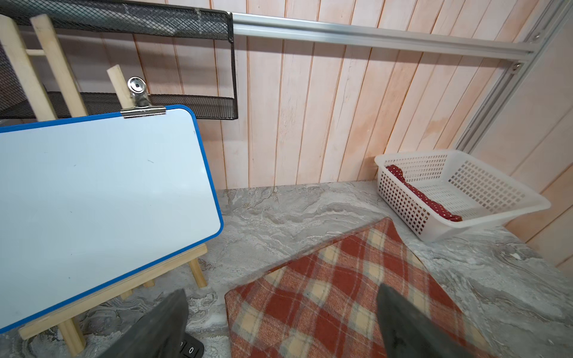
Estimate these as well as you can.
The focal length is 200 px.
Estimate how much forward motion is left before the fingertips draw level with the cloth located at (303,312). In inches, please. Digits only.
5.6

How deep is the whiteboard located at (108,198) relative to the fingertips, in the gripper's pointing direction (inches)? Digits only.
6.6

gripper has to go left to reach the whiteboard?
Yes.

vertical gripper-frame offset to the cloth located at (303,312) (inches)?
down 9.4

is the cloth located at (303,312) left of the jaws
No.

